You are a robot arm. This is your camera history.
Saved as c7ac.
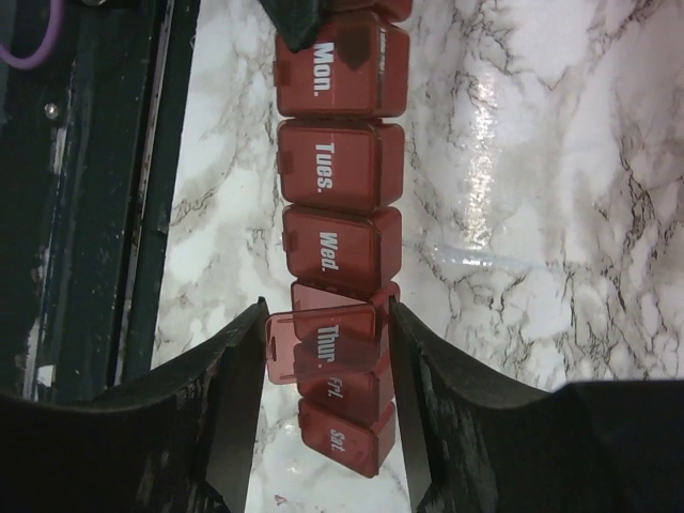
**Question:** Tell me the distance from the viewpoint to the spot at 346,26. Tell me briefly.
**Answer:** The depth of the spot at 346,26 is 4.6 inches.

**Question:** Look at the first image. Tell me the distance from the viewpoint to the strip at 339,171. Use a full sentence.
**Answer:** The strip at 339,171 appears at a camera distance of 5.1 inches.

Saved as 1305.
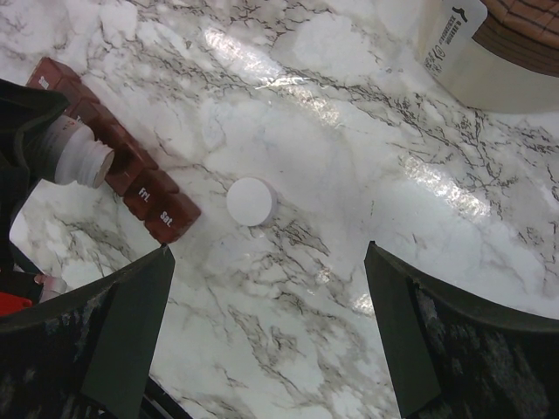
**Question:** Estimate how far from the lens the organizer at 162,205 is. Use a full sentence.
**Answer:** In camera coordinates, the organizer at 162,205 has a depth of 11.0 inches.

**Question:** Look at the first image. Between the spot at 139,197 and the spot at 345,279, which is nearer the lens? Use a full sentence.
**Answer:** Comparing the spot at 345,279 and the spot at 139,197, the smaller distance from the camera belongs to the spot at 345,279.

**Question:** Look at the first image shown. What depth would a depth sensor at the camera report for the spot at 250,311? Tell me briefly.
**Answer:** The depth of the spot at 250,311 is 5.3 inches.

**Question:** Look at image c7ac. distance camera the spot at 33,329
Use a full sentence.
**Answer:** Looking through the camera, the spot at 33,329 is about 12.5 inches away.

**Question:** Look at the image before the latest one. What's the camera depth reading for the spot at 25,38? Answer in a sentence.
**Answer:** The distance between the camera and the spot at 25,38 comes out to 13.2 inches.

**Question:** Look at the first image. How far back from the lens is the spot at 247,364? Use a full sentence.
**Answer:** The camera sees the spot at 247,364 at a depth of 4.5 inches.

